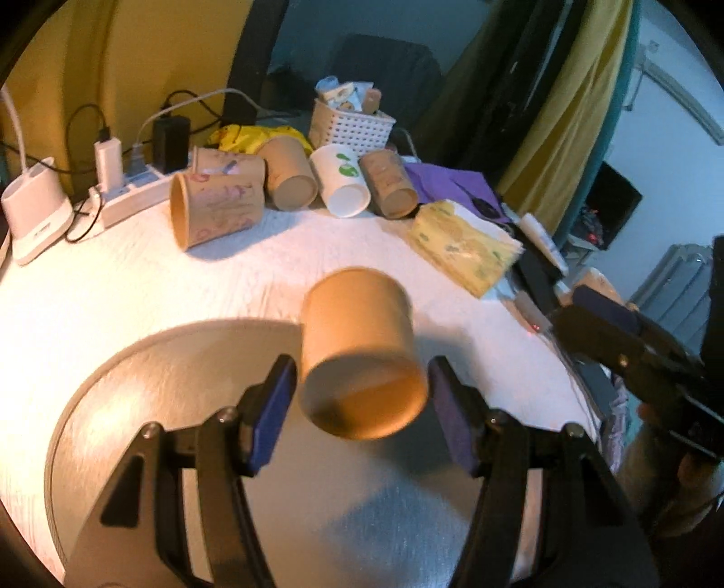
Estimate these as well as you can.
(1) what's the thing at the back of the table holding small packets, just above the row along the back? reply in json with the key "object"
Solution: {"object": "white basket"}
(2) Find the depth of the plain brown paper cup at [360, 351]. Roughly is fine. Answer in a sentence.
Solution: It's about 109 millimetres away.
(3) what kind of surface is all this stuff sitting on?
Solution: it's a light-coloured tabletop with a big round grey area at the front.
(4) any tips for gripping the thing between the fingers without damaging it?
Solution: squeeze it gently from both sides, since it's thin-walled and could crush easily.
